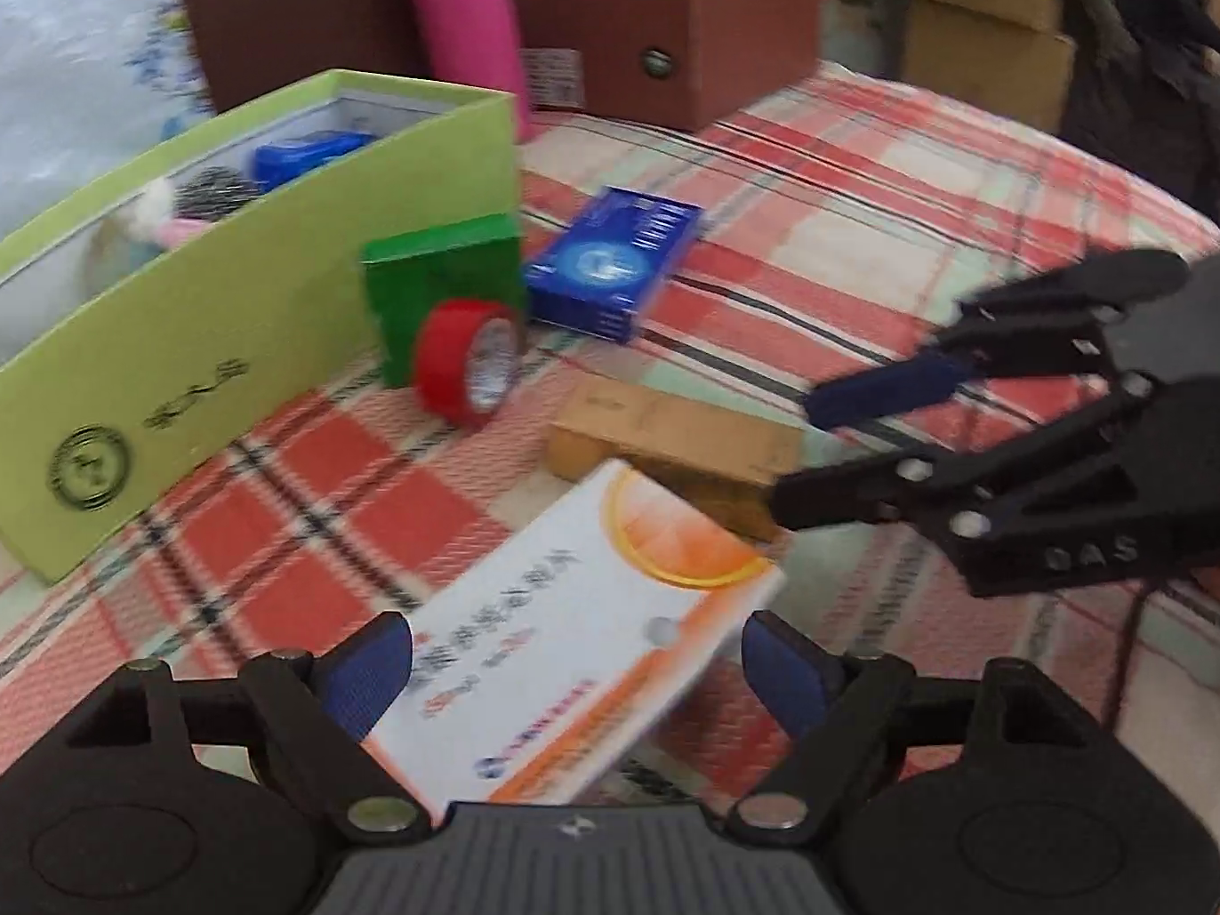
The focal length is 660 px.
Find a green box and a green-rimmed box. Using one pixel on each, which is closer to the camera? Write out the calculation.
Green box: pixel (459, 261), depth ≈ 23.7 cm
Green-rimmed box: pixel (63, 410), depth ≈ 17.8 cm
Depths: 17.8 < 23.7
Answer: green-rimmed box
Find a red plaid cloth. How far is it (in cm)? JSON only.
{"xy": [859, 205], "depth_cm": 37.1}
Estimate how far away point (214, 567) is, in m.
0.205
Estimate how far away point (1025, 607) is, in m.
0.174
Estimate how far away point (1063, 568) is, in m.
0.106
